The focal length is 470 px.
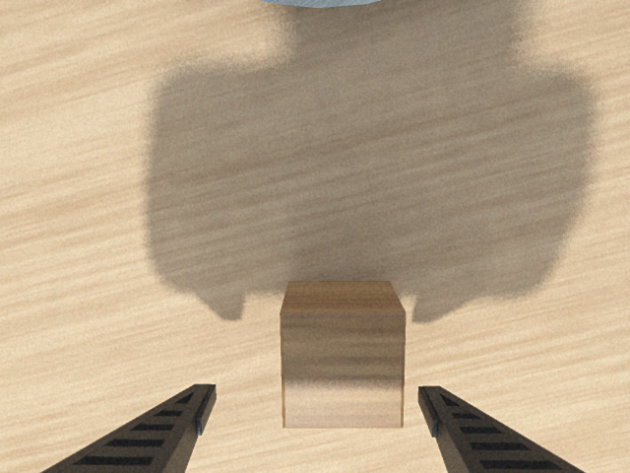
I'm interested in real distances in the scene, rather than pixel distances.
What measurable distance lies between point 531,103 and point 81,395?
0.19m

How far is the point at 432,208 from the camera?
6.40 inches

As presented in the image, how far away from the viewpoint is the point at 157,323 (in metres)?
0.17

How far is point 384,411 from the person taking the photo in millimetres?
137

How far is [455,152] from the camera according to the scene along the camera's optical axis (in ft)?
0.52

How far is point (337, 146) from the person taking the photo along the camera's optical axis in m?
0.16

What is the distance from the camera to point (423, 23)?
0.499ft

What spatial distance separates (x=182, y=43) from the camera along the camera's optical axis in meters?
0.15

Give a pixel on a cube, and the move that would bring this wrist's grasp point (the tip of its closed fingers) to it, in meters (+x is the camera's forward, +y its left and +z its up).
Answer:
(343, 355), offset (-0.007, -0.007, 0.013)

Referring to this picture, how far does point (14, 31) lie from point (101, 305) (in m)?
0.10

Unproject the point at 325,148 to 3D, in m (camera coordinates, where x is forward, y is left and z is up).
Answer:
(0.160, -0.004, 0.030)

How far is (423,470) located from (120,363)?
122mm

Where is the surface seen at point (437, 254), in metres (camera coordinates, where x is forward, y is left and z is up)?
(0.165, -0.043, -0.006)

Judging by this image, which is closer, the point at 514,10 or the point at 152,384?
the point at 514,10

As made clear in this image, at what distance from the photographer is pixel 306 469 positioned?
18.1 centimetres

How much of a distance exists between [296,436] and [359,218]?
0.283 ft
